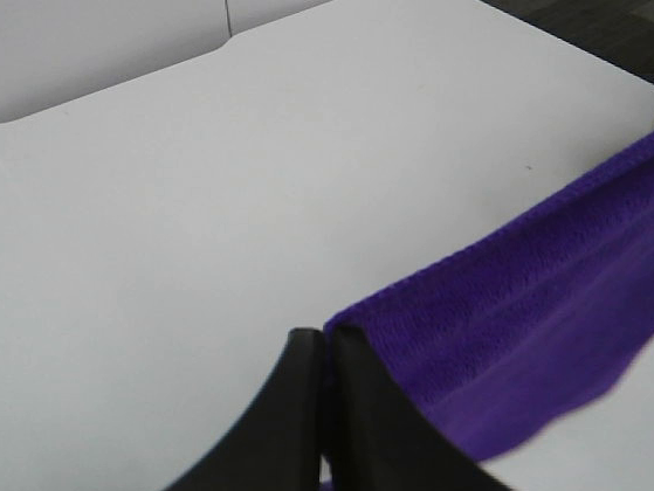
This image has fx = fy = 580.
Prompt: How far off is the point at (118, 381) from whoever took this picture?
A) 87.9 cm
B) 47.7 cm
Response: B) 47.7 cm

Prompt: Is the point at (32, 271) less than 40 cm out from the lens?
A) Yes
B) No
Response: B) No

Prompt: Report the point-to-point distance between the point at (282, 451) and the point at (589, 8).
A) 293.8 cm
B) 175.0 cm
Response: A) 293.8 cm

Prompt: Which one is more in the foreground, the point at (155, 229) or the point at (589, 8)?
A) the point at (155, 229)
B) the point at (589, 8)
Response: A) the point at (155, 229)

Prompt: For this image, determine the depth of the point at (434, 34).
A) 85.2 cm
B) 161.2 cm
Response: A) 85.2 cm

